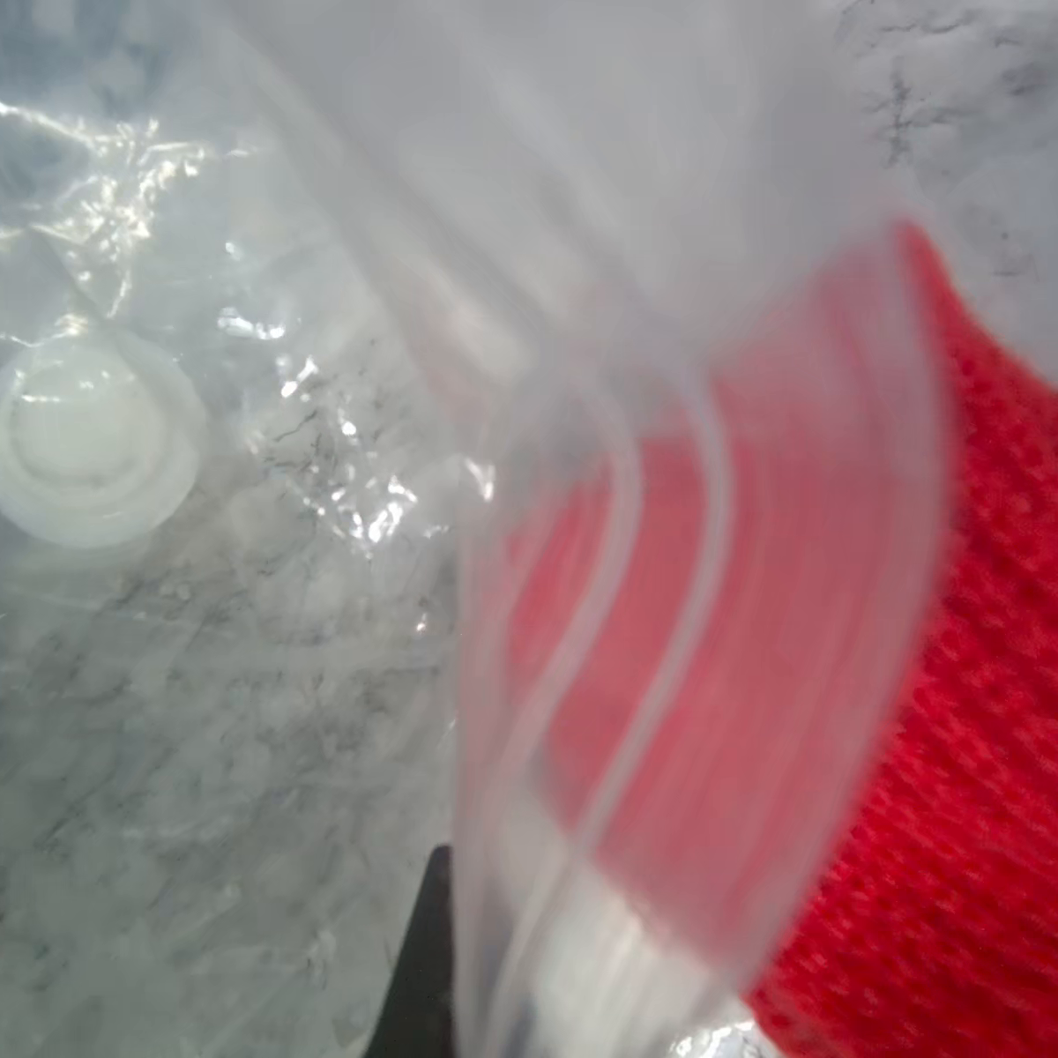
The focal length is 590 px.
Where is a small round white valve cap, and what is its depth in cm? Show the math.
Pixel: (88, 420)
Opposite edges: (73, 546), (100, 341)
Span in pixels = √((100 − 73)² + (546 − 341)²) = 207 px
Real span ≈ 5.9 cm
Depth = focal length × real span / span in pixels = 590 × 5.9 / 207 = 16.8 cm
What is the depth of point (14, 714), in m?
0.15
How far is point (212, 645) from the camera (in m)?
0.16
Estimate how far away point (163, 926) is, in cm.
14.2
